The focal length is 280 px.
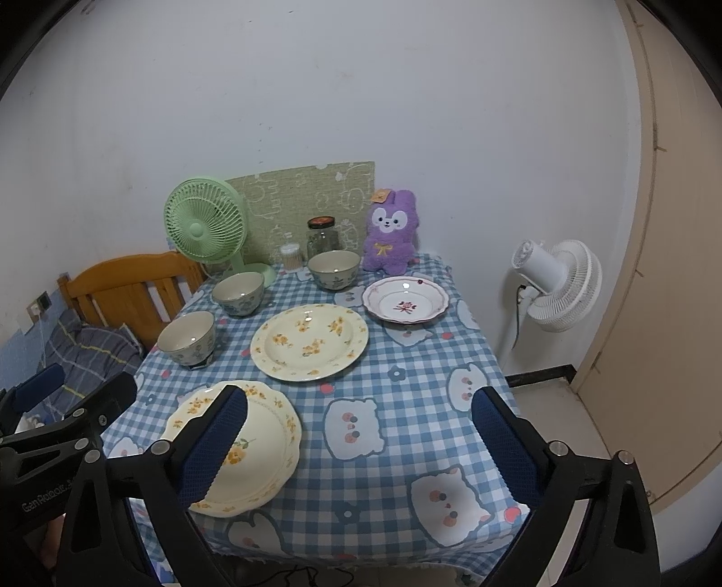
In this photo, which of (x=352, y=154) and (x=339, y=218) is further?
(x=339, y=218)

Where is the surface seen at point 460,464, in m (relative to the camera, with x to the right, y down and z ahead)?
(0.125, 0.191, 0.290)

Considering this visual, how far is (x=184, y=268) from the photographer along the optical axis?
76.9cm

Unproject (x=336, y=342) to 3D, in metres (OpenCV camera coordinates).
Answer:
(-0.039, 0.057, 0.490)

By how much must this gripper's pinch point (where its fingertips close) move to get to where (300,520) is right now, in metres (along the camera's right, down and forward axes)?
(-0.068, 0.201, 0.115)

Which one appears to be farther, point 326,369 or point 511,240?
point 511,240

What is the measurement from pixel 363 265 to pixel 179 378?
0.519 m

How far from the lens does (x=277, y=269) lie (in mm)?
786

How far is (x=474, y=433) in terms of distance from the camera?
0.326 meters

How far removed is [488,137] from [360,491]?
2.775 ft

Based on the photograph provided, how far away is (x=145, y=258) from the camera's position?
0.739m

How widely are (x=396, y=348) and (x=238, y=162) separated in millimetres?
636

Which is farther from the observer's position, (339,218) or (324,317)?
(339,218)

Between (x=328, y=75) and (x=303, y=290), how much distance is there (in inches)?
22.36

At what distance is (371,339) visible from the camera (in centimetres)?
50.1

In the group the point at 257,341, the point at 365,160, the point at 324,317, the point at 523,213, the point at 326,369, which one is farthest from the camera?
the point at 523,213

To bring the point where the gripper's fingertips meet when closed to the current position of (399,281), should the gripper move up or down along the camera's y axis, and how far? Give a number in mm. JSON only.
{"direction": "up", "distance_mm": 100}

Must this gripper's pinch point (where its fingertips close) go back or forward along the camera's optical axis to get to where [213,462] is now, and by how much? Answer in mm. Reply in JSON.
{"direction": "back", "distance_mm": 52}

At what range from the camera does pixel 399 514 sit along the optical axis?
24.7 centimetres

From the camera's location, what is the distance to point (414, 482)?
28.0 centimetres

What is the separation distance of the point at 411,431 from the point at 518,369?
1048 mm

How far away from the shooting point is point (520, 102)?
0.524 m

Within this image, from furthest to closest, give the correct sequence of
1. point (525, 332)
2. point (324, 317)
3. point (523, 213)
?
1. point (525, 332)
2. point (523, 213)
3. point (324, 317)

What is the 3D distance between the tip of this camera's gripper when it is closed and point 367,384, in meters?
0.297

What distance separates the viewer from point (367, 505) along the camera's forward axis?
26.0 centimetres

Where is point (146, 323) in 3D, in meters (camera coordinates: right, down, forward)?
(-0.872, 0.053, 0.897)

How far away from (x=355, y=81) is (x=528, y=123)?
0.506 meters
